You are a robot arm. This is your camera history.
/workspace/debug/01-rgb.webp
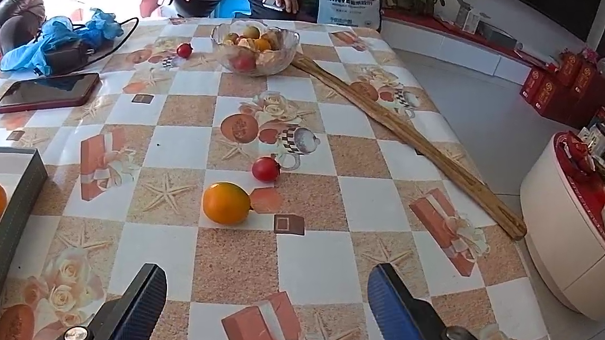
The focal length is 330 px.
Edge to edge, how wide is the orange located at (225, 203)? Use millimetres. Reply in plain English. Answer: 38 mm wide.
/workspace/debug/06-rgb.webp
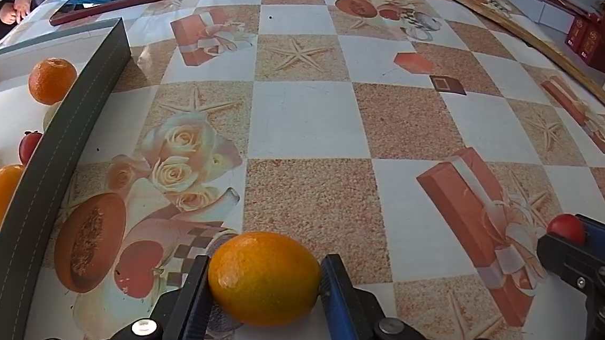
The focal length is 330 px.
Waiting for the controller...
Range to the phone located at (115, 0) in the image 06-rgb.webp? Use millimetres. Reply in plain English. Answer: Depth: 308 mm.
